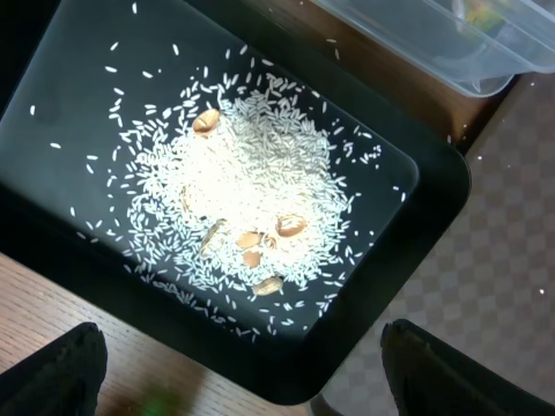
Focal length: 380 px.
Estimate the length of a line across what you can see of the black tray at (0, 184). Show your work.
Actual span ≈ 18.6 cm
Opposite edges: (108, 310), (270, 23)
Apparent span = √((270 − 108)² + (310 − 23)²) = 330 px
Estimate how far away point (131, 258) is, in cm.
25.3
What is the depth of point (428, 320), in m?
0.265
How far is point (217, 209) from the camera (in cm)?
24.4
